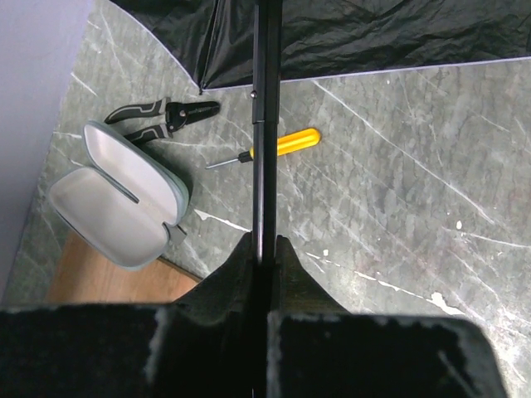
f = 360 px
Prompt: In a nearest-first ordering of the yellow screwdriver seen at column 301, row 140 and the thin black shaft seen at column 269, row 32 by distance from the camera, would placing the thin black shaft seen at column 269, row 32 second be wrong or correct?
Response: Wrong.

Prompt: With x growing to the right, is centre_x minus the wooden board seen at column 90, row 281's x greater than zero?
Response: Yes.

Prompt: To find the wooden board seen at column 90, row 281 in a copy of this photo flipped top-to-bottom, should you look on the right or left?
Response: Left.

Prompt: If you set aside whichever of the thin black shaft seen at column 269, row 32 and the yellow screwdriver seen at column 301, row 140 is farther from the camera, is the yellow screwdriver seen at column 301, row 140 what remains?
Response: No.

